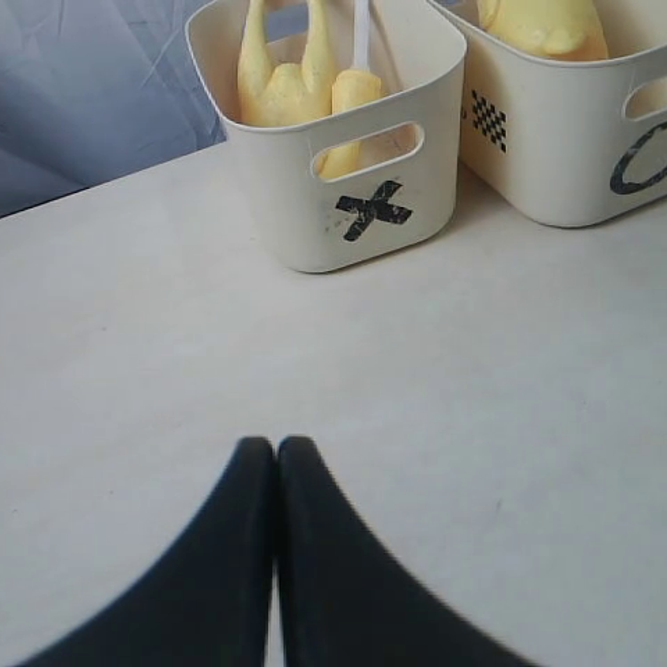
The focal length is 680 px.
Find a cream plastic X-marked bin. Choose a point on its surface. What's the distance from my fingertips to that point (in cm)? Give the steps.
Where the fingertips would meet: pixel (279, 483), depth ~ 12.0 cm
Cream plastic X-marked bin: pixel (320, 225), depth ~ 49.8 cm
Ahead = object depth - fingertip depth = 49.8 - 12.0 = 37.8 cm
Right of the fingertips ~ 3.5 cm
Down from the fingertips ~ -8.7 cm
Straight-line distance = sqrt(ahead**2 + right**2 + down**2) = sqrt(37.8**2 + 3.5**2 + (-8.7)**2) = 38.9 cm
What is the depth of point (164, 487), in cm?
43.8
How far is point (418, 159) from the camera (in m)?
0.477
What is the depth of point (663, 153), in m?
0.491
